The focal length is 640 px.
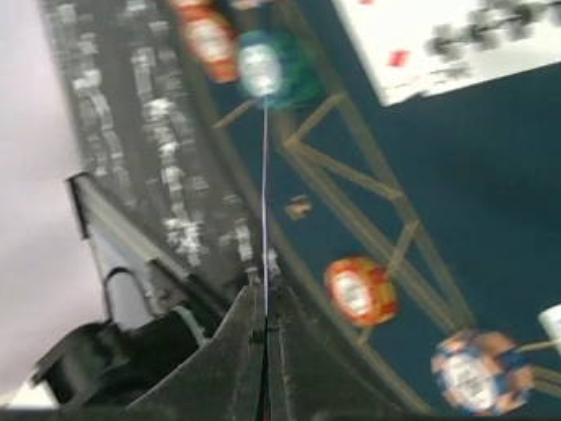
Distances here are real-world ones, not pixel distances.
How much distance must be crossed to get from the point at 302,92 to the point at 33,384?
0.384 metres

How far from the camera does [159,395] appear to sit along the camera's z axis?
0.269ft

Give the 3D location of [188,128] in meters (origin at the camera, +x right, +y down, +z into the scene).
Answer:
(-0.070, -0.062, 0.482)

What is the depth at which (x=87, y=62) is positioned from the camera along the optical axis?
60.9 cm

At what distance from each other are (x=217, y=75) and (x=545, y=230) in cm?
22.6

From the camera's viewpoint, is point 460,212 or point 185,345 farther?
point 185,345

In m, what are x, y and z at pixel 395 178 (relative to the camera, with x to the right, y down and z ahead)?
(0.055, -0.015, 0.307)

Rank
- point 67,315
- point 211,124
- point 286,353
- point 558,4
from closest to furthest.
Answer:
1. point 286,353
2. point 558,4
3. point 211,124
4. point 67,315

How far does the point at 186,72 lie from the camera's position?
1.447 feet

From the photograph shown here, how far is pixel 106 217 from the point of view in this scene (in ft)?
2.519

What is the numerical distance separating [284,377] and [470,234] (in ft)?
0.683

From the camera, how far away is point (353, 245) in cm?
35.7

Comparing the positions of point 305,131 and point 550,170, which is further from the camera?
point 305,131

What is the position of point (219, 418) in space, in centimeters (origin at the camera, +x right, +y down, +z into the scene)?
(-0.7, 2.4, 7.3)

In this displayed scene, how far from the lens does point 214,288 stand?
56.6 cm

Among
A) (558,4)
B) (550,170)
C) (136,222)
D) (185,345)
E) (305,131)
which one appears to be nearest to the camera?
(558,4)

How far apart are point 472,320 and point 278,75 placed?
15.0 cm

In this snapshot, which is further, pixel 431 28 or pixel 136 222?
pixel 136 222

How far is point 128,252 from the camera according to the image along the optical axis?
749 mm

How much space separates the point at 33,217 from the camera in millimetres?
805

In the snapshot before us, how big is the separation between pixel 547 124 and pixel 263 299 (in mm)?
145

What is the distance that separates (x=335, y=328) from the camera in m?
0.411

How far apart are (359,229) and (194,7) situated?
15.9 cm
